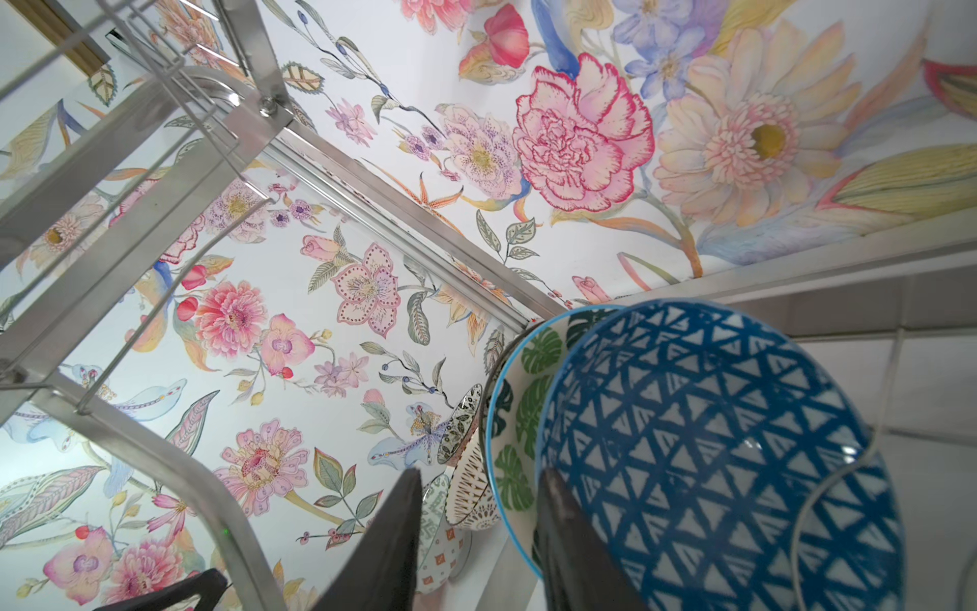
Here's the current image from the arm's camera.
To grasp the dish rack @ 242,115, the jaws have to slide left.
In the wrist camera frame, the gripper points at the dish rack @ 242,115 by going up.
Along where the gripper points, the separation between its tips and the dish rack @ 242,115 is 0.18 metres.
